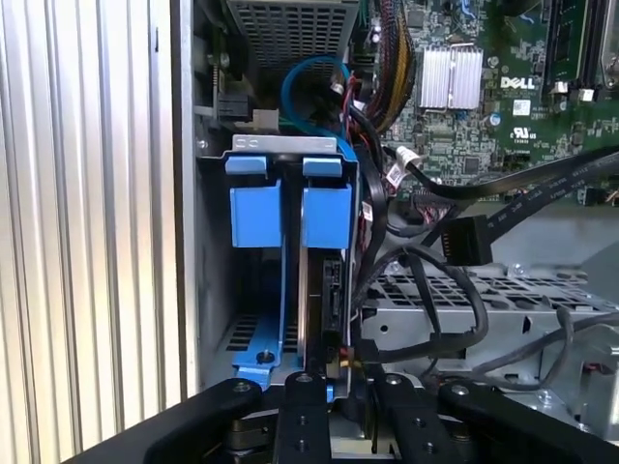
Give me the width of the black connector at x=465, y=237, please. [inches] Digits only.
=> 0.5
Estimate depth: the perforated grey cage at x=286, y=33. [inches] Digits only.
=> 6.9
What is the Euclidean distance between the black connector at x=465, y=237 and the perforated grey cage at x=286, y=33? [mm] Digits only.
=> 128
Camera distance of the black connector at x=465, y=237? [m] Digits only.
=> 0.109
